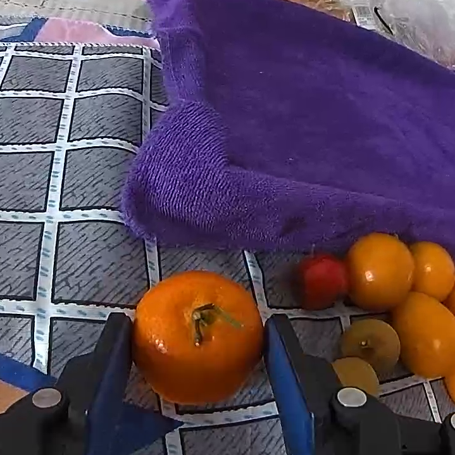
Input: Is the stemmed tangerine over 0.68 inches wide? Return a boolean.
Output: true
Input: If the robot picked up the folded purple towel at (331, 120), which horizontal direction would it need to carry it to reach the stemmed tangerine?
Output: left
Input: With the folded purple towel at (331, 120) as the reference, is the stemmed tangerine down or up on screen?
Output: down
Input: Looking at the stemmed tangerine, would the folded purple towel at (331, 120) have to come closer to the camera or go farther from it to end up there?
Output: closer
